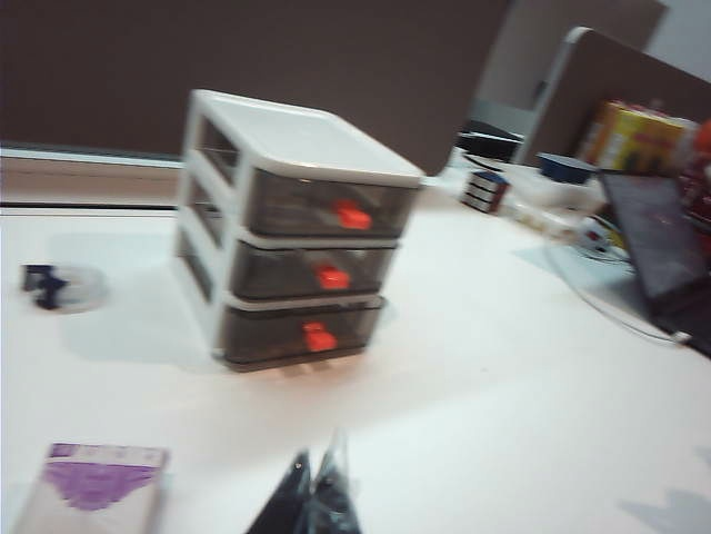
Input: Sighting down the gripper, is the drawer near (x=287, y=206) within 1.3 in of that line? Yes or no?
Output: no
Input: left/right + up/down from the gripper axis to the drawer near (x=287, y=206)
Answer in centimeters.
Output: left: 4.3 cm; down: 4.2 cm
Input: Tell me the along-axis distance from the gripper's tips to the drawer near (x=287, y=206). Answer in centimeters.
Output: 23.5 cm
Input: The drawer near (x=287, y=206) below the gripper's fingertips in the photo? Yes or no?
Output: no
